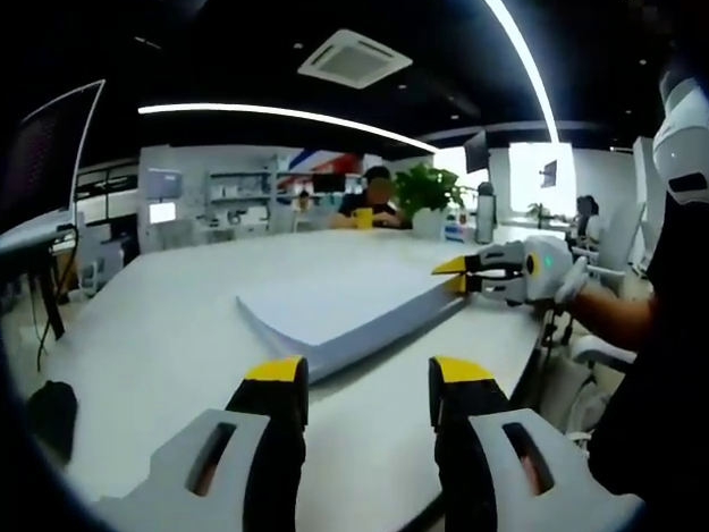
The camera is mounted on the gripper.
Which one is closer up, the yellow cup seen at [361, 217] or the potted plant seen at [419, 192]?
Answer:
potted plant
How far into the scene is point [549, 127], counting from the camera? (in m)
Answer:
2.88
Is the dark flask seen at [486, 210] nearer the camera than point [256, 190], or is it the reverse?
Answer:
dark flask seen at [486, 210]
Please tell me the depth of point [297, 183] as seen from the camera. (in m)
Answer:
5.30
